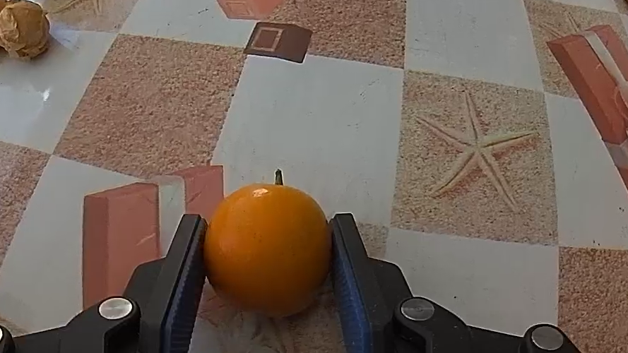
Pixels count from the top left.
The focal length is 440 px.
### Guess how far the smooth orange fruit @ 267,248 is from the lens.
Approx. 9.7 centimeters.

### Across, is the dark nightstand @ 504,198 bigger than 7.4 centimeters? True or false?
No dark nightstand in this image.

